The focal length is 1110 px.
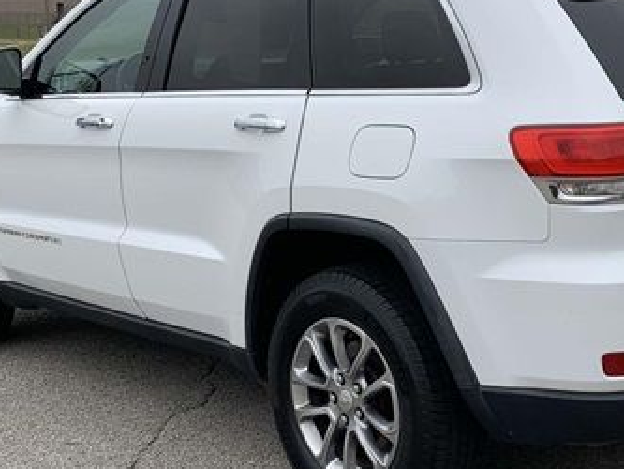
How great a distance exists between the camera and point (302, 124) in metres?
3.55

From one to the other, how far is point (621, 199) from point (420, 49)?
0.82 m

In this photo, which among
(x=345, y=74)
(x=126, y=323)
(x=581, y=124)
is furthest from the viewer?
(x=126, y=323)

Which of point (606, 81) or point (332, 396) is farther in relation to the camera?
point (332, 396)

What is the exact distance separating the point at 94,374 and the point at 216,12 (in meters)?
1.94

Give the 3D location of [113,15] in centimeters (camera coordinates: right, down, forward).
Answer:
(-82, -90, 467)

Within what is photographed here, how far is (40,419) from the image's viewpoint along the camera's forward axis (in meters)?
4.68

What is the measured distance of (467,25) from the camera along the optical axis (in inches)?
125

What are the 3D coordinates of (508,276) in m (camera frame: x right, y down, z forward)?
(0.53, 0.11, 2.96)

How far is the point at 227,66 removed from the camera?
4.00 metres

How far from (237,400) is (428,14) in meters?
2.11

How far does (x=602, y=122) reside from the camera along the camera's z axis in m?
2.84

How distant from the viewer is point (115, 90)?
448 cm

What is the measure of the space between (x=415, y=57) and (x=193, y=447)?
1.82 metres

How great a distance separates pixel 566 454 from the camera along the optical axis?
4044 mm

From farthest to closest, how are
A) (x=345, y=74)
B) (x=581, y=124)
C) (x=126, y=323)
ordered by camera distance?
(x=126, y=323) → (x=345, y=74) → (x=581, y=124)

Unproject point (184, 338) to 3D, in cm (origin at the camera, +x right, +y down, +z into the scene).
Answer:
(-47, 39, 419)

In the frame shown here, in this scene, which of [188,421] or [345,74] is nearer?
[345,74]

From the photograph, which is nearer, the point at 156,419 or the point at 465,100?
the point at 465,100

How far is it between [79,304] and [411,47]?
2067mm

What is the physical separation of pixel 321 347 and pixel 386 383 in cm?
32

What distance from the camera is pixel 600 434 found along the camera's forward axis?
9.76 ft

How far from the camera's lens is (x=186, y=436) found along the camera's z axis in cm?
442
